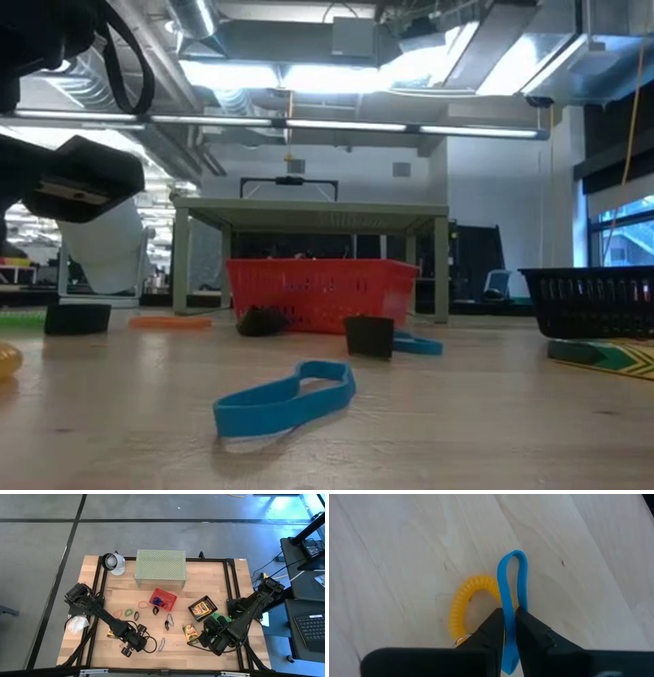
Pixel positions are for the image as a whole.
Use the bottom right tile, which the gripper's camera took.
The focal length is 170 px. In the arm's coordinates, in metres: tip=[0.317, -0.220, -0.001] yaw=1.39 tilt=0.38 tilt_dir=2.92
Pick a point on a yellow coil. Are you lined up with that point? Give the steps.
Yellow coil: pixel (464, 604)
Where the gripper would land: (507, 614)
Error right in the picture ≈ -0.029 m
Error up in the picture ≈ 0.008 m
Picture right, in the arm's axes = (cos(yaw), sin(yaw)) = (cos(1.39), sin(1.39)) = (0.180, 0.984)
Picture up, in the arm's axes = (-sin(yaw), cos(yaw)) = (-0.984, 0.180)
Move = error right · picture right + error up · picture up = -0.029 · (0.180, 0.984) + 0.008 · (-0.984, 0.180) = (-0.013, -0.027) m
Target = tip + move = (0.317, -0.220) + (-0.013, -0.027) = (0.304, -0.247) m
Length of the move = √((-0.013)² + (-0.027)²) = 0.030 m
Lined up (within 0.02 m)? 0.030 ≥ 0.02, so no
